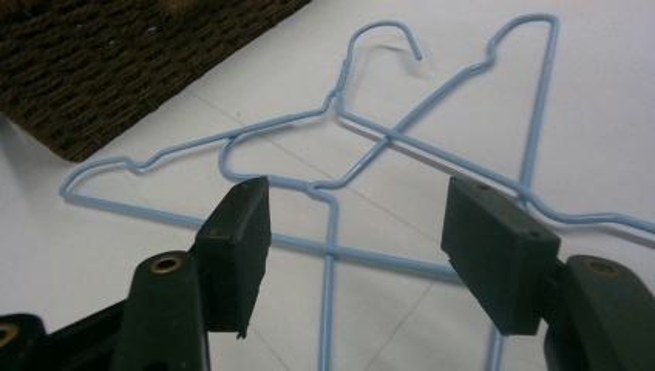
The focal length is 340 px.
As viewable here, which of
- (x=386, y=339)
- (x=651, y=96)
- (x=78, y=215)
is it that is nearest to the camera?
(x=386, y=339)

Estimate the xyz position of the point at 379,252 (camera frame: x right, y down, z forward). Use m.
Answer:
(0.028, 0.035, 0.173)

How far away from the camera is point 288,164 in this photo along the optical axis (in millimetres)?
229

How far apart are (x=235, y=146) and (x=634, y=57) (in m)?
0.271

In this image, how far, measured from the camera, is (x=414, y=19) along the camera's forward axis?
0.301 m

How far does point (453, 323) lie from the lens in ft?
0.474

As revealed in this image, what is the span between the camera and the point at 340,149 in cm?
22.5

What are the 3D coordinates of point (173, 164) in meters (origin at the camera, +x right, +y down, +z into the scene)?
(-0.118, -0.017, 0.259)

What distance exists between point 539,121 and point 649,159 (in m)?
0.053

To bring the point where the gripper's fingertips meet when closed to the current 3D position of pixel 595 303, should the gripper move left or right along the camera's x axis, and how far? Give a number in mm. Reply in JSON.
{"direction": "right", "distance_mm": 36}

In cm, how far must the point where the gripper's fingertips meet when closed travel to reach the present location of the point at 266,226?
3.1

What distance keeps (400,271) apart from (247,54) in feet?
0.879

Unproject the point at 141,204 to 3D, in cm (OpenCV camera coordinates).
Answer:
(-13.3, 1.4, 24.0)

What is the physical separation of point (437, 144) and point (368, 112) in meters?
0.058

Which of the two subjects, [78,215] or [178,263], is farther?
[78,215]

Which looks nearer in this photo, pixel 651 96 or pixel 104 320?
pixel 104 320

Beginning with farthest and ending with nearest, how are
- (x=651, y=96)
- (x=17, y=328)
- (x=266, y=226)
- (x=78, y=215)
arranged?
(x=78, y=215) → (x=651, y=96) → (x=266, y=226) → (x=17, y=328)

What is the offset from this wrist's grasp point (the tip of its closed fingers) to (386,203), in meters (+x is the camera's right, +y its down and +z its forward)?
(0.026, 0.002, 0.078)

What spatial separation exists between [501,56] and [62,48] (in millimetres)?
323

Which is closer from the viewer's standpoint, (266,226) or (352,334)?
(266,226)

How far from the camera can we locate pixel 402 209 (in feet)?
0.610

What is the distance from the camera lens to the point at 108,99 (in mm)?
284

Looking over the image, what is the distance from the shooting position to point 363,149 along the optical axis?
0.723 feet

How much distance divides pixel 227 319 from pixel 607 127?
0.218 meters

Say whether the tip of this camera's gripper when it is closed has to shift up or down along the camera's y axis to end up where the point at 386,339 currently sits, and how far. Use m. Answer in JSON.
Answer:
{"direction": "down", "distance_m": 0.059}

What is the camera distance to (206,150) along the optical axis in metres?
0.259

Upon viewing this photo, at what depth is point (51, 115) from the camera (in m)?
0.261
